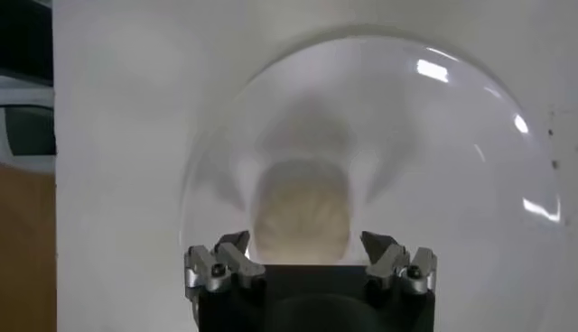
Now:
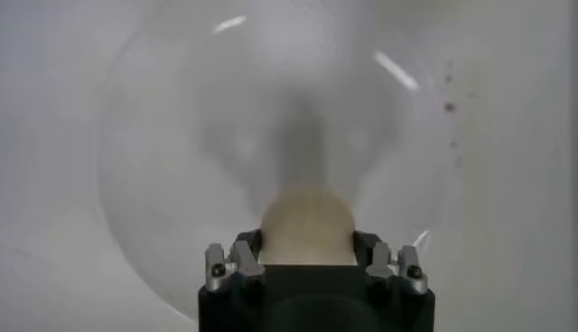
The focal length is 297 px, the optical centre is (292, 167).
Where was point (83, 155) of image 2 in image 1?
[169, 234]
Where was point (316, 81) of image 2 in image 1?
[409, 147]
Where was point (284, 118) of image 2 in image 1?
[375, 189]
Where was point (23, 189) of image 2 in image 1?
[113, 270]
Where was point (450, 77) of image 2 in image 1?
[559, 132]
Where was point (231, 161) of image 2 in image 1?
[320, 237]
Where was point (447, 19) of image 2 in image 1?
[555, 67]
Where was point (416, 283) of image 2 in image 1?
on the gripper
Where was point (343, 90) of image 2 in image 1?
[439, 155]
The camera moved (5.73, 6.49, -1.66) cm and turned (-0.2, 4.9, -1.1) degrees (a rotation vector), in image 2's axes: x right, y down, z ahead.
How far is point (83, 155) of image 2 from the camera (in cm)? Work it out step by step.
In image 1: (169, 234)
Lens distortion: small
Corrected for the turn = (169, 234) rotated by (0.2, -4.9, 1.1) degrees = (137, 233)
Disparity in y = 233 − 155 = 78 px
Pixels from centre = 233 − 167 = 66 px
Depth = (focal length × move down − pixels from centre × move ahead) ÷ disparity = (297 × 6.49 − 66 × (-1.66)) ÷ 78 = (1927.53 − (-109.56)) ÷ 78 = 2037.09 ÷ 78 = 26.1 cm
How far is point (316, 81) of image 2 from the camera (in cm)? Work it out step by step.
In image 1: (409, 147)
Lens distortion: small
Corrected for the turn = (409, 147) rotated by (0.2, -4.9, 1.1) degrees = (381, 149)
Disparity in y = 149 − 81 = 68 px
Pixels from centre = 149 − 167 = -18 px
Depth = (focal length × move down − pixels from centre × move ahead) ÷ disparity = (297 × 6.49 − (-18) × (-1.66)) ÷ 68 = (1927.53 − 29.88) ÷ 68 = 1897.65 ÷ 68 = 27.9 cm
